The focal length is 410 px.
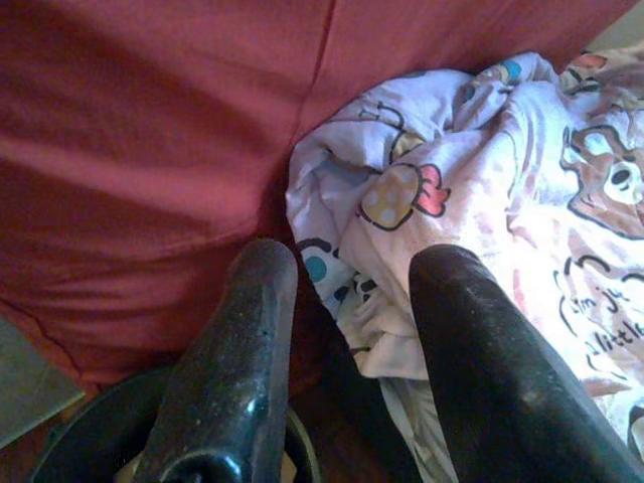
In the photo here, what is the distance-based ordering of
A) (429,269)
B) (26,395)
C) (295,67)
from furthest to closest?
(26,395) > (295,67) > (429,269)

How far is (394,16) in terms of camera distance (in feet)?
1.009

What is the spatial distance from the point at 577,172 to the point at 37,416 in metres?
0.887

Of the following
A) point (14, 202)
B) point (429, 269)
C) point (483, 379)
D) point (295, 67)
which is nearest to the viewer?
point (483, 379)

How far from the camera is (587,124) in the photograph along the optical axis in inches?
21.57

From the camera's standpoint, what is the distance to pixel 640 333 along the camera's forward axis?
349 millimetres

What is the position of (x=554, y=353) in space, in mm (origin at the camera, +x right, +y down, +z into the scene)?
(36, 17, 62)

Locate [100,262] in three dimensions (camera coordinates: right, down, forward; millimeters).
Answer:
(-182, 16, 328)

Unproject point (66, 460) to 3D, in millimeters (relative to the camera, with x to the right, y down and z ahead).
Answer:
(-281, 239, 441)

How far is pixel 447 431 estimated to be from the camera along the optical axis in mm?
79

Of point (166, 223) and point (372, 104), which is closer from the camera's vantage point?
point (166, 223)

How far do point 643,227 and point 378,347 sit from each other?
0.326 metres

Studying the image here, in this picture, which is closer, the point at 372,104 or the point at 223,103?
the point at 223,103

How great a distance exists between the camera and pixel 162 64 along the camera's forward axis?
213 mm

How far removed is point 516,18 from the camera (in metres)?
0.436

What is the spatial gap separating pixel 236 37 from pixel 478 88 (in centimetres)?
31.8

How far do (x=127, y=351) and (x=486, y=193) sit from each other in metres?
0.411

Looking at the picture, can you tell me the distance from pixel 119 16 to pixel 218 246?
24.2 centimetres

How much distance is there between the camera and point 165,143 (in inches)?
10.35

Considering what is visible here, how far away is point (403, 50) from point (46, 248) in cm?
33.3

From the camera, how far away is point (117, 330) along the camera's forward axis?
421 mm

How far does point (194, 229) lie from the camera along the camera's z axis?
0.356 m

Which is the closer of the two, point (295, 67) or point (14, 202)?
point (14, 202)
